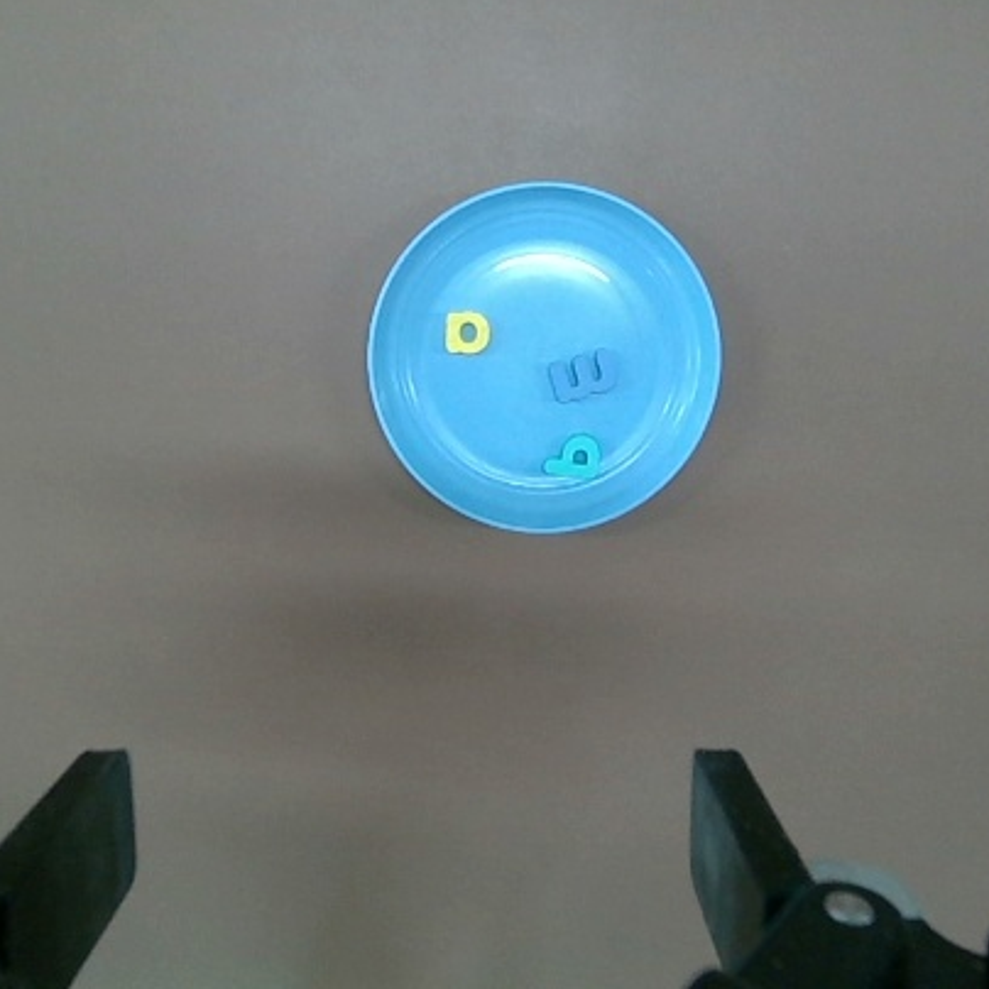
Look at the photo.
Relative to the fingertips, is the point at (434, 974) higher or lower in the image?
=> In the image, the point at (434, 974) appears lower than the fingertips.
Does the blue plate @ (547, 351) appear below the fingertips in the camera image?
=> No.
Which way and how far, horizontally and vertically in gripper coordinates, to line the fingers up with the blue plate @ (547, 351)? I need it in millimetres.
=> It's 51 mm right and 63 mm up.
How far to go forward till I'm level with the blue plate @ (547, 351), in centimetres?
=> Approximately 39 cm.
